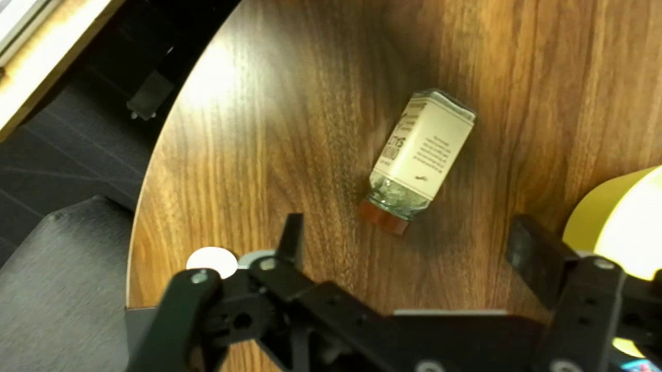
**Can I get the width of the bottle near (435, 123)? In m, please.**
0.051 metres, roughly.

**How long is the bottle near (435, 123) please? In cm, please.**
My estimate is 10.6 centimetres.

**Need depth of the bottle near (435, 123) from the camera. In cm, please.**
Depth: 27.0 centimetres.

